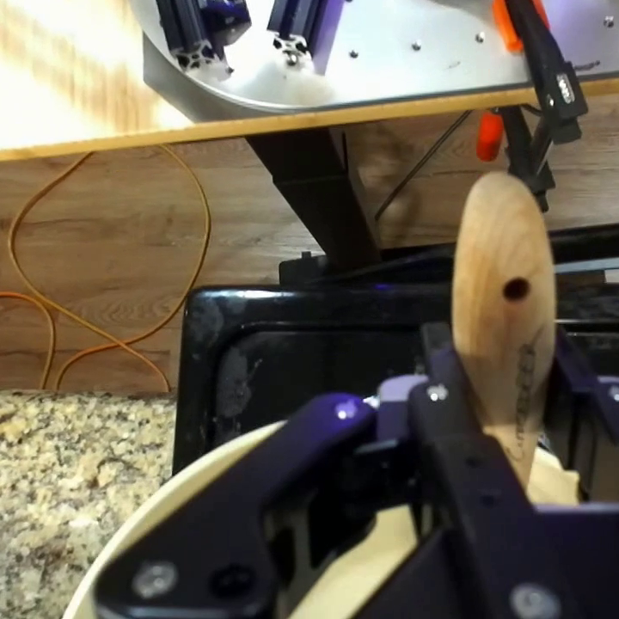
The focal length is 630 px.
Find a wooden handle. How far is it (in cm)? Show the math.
Pixel: (504, 276)
Endpoints: (452, 326), (553, 329)
Size in the image = √((553 − 452)² + (329 − 326)²) = 101 px
True size ≈ 2.3 cm
Distance = focal length × true size / size in the image = 630 × 2.3 / 101 = 14.3 cm
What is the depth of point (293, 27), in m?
0.38
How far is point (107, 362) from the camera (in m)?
1.30
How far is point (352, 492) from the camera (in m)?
0.12
